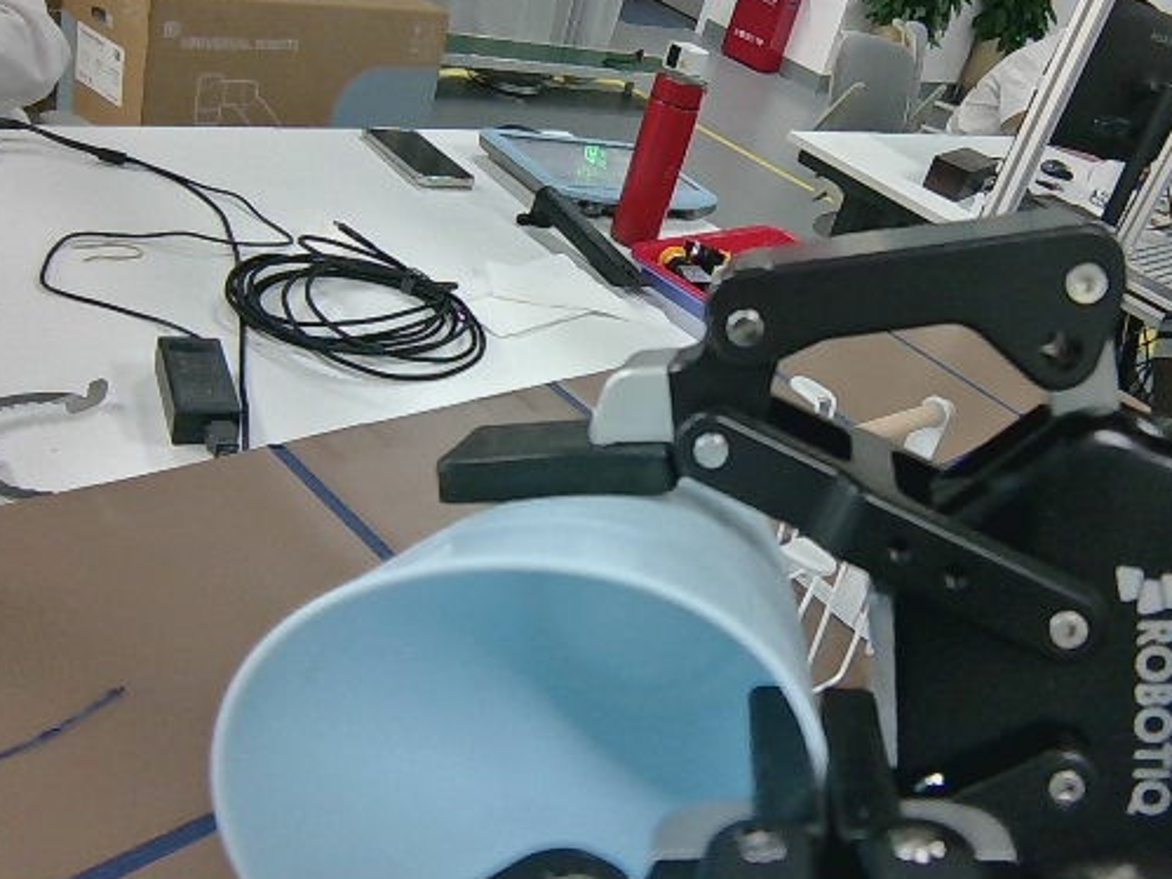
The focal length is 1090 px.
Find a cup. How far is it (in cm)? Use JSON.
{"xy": [531, 682], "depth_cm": 20.0}
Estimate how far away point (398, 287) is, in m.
1.089
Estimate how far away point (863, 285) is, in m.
0.155
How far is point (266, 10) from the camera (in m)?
2.721
